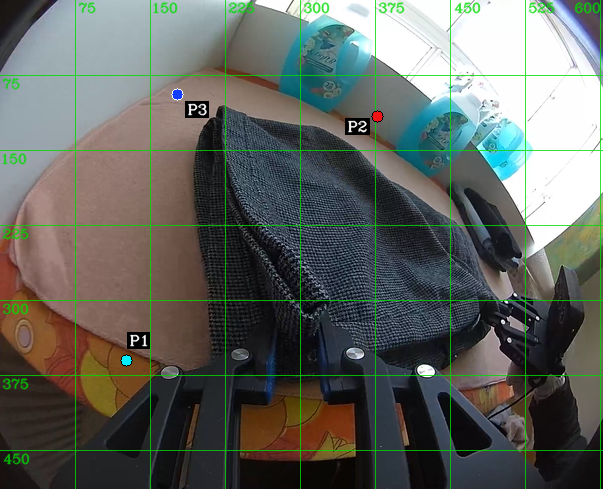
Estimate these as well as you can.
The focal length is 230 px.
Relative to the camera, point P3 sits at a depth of 25.3 cm.
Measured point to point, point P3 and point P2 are 46.1 cm apart.
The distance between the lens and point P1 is 9.6 cm.
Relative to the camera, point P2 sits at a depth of 49.3 cm.
